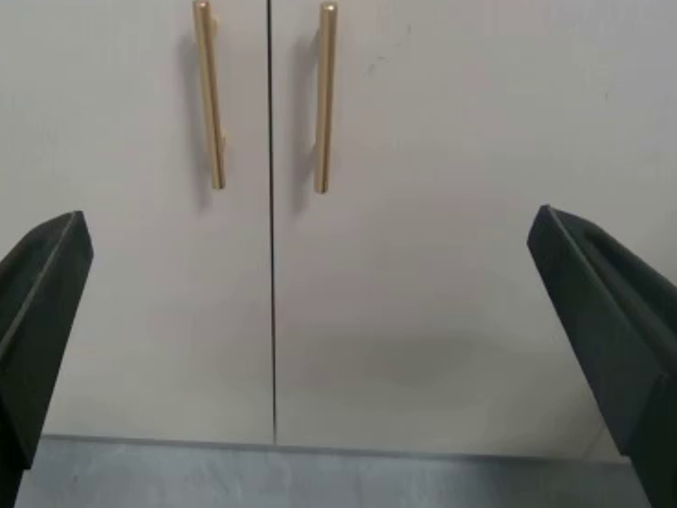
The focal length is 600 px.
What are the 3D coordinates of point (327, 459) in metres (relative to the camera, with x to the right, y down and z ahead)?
(-0.019, 0.316, 0.918)

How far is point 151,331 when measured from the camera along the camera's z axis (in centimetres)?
59.7

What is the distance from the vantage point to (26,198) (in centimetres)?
46.4

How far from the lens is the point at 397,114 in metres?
0.432

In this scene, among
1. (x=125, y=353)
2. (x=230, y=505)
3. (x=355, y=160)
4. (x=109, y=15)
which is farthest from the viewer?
(x=230, y=505)

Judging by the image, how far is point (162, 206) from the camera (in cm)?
47.9

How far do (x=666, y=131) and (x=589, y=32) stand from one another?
0.364 ft

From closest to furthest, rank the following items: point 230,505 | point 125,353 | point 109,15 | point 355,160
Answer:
point 109,15 < point 355,160 < point 125,353 < point 230,505

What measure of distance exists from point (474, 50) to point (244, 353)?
1.263 ft

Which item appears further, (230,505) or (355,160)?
(230,505)

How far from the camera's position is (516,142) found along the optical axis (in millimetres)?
456

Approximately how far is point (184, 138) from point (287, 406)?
1.301 ft

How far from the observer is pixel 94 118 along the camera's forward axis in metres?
0.417

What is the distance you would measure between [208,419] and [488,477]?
0.449 metres

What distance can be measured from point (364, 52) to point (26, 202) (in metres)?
0.299

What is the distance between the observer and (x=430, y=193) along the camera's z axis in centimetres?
48.7

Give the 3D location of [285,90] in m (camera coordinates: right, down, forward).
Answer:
(-0.038, -0.114, 0.411)

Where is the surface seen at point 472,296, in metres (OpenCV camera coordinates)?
(0.125, 0.040, 0.582)

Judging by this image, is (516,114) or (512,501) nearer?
(516,114)

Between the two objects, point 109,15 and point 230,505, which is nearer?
point 109,15

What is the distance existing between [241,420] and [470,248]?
38.0cm

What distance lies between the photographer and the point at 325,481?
0.894 m

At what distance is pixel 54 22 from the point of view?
36.5 centimetres
